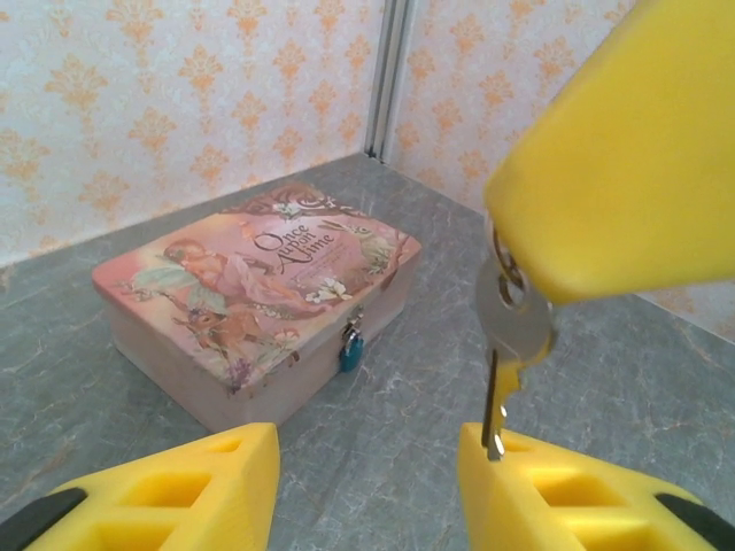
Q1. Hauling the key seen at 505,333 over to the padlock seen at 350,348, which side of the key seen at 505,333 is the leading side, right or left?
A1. left

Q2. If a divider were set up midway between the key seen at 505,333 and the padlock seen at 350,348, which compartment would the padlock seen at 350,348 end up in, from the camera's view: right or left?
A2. left

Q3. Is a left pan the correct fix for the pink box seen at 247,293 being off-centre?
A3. yes

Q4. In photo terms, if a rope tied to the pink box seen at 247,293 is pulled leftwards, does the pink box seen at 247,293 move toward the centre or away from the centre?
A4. away from the centre

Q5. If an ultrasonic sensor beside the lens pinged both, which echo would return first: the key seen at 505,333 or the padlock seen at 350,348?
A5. the key

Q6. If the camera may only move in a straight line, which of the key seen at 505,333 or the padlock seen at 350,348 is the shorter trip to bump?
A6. the key

